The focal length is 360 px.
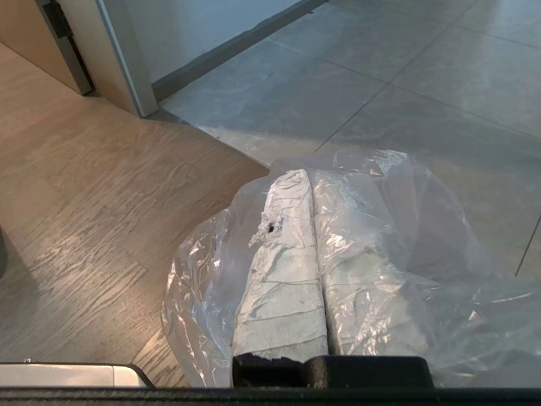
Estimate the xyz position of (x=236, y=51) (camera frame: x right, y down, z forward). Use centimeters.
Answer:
(-14.4, -64.0, 153.0)

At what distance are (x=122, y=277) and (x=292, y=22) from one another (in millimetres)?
1411

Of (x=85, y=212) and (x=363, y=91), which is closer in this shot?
(x=85, y=212)

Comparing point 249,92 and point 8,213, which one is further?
point 249,92

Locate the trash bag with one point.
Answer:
[424, 226]

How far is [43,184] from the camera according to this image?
1.09 metres

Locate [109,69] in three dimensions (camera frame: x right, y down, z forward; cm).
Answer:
(-52.4, -43.5, 118.4)

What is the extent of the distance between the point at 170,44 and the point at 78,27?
284 mm

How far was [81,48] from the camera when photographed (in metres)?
1.24

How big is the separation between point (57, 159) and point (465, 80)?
1478 millimetres

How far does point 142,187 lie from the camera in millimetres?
1063

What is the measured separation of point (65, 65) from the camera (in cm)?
129.8

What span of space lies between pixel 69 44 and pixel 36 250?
739mm

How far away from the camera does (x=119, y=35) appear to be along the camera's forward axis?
3.480 ft

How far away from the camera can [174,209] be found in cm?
100.5

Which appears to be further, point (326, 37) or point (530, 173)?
point (326, 37)

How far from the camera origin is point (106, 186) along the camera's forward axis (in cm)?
107.1

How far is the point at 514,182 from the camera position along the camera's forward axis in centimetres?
102.5
